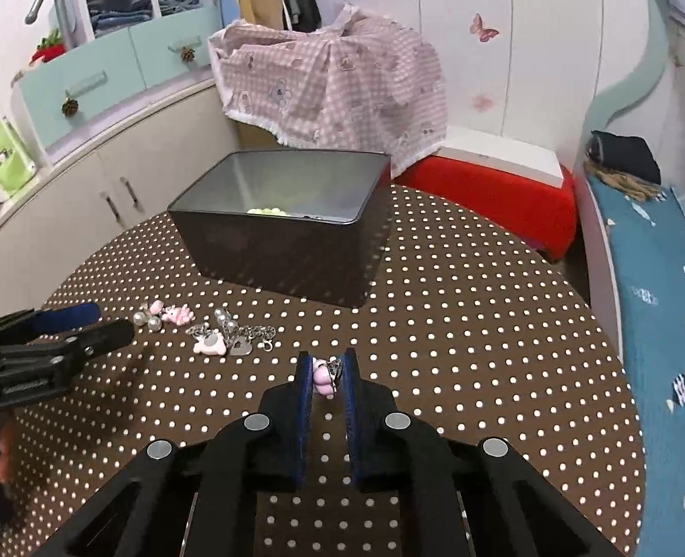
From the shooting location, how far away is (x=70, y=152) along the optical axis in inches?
22.47

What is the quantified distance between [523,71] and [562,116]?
0.255 metres

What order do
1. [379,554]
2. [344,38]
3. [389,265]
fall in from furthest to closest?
[344,38], [389,265], [379,554]

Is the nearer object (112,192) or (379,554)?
(379,554)

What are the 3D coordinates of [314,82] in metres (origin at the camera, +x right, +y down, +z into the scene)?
(-0.063, -0.499, 0.688)

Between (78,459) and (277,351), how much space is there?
0.170 metres

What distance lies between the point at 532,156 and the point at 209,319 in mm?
1328

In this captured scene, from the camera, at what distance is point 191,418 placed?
158 mm

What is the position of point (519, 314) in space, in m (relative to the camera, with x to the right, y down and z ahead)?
(0.122, 0.024, 0.190)

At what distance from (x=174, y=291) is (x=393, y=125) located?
0.936 metres

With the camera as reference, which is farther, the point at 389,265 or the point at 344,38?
the point at 344,38

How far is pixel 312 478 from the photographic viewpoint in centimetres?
13.3

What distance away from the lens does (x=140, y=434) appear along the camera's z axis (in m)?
0.150

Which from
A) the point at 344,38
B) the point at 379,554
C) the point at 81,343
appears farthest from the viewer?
the point at 344,38

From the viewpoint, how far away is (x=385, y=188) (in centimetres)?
21.4

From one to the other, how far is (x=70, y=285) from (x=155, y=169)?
651 millimetres

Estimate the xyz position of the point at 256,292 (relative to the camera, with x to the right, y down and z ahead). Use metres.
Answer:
(-0.064, 0.010, 0.226)

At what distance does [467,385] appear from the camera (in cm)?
16.1

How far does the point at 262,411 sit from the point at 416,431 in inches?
1.78

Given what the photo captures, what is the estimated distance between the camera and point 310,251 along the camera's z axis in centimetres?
18.2

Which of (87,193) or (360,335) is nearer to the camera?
(360,335)

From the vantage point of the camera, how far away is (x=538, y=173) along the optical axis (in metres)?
0.970

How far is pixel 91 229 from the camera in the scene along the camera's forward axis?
63.2 cm
